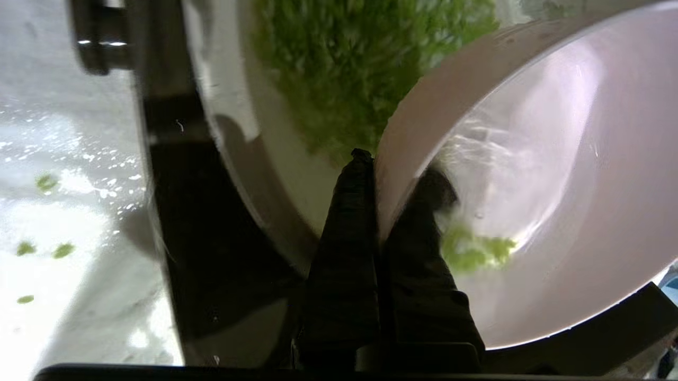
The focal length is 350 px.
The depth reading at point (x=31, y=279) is 22.5 centimetres.
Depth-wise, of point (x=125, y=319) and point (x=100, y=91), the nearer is point (x=100, y=91).
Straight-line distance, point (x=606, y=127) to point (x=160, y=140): 24.6 centimetres.
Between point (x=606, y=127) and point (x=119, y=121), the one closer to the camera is point (x=606, y=127).
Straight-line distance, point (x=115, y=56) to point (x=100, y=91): 2.3 centimetres.
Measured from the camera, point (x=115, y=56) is 20.7 centimetres away.
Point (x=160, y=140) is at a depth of 22.9 centimetres.
